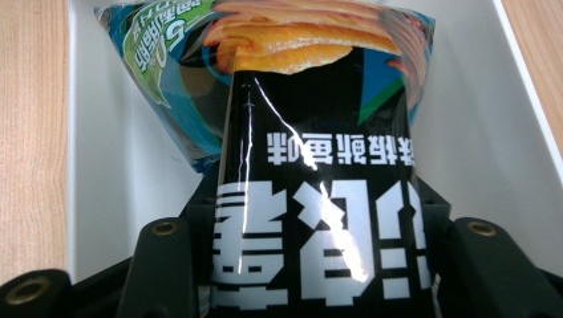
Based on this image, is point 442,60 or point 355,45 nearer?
point 355,45

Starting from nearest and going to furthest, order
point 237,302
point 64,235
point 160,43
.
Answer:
point 237,302 → point 160,43 → point 64,235

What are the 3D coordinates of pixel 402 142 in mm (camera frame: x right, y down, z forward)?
(30, -4, 70)

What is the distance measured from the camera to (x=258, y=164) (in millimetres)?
65

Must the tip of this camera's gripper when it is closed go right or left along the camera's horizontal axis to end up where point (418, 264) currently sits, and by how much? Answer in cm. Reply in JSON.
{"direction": "right", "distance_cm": 2.3}

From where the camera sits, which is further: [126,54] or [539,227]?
[539,227]

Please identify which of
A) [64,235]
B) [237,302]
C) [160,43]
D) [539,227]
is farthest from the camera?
[64,235]

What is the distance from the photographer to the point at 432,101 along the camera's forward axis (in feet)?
0.57

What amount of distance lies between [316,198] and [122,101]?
0.15 meters

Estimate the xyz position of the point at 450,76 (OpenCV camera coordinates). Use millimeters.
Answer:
(95, -46, 160)

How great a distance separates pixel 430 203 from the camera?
80 millimetres

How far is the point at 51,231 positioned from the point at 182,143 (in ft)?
0.32

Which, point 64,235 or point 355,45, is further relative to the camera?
point 64,235

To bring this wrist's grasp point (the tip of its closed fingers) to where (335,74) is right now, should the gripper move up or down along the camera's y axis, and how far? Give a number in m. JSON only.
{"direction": "up", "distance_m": 0.027}

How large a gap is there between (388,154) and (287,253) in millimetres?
33

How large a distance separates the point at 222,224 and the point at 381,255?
1.42 inches

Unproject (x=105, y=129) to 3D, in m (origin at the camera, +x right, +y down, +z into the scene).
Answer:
(-0.095, -0.016, 0.155)

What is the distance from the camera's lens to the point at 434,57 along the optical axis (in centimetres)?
16.9

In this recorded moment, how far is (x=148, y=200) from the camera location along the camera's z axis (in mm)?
158

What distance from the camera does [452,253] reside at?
0.07 m

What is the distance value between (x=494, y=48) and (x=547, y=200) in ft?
0.24

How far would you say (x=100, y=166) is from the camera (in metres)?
0.15

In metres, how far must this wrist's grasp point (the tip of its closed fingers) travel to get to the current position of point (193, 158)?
0.05

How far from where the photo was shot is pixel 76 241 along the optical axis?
125 mm

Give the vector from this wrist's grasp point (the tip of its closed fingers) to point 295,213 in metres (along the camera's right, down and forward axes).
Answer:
(-0.006, 0.006, -0.049)

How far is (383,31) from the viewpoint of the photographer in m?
0.08
